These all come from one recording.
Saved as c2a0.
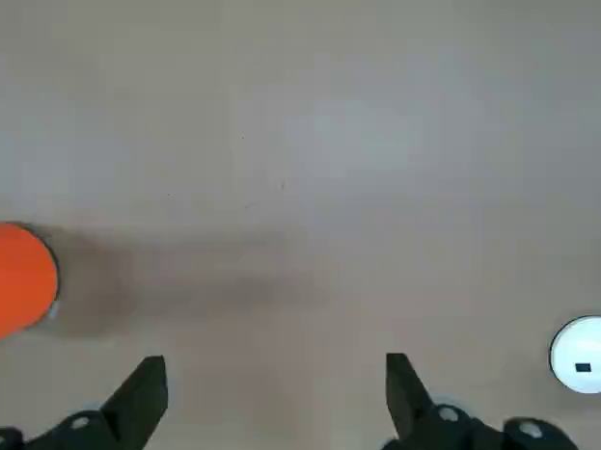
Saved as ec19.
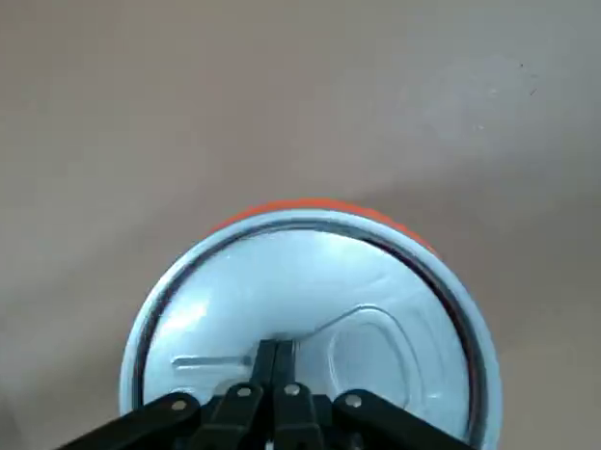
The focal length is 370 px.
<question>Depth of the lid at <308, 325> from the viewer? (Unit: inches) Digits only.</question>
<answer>6.3</answer>
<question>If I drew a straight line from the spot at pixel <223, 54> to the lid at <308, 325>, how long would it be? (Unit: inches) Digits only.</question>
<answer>12.2</answer>
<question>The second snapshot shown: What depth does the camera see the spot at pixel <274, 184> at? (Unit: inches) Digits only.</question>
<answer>14.5</answer>
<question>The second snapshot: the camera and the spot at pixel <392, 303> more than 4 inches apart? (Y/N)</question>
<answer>Y</answer>
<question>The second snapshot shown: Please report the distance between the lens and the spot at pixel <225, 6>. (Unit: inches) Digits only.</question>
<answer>14.6</answer>
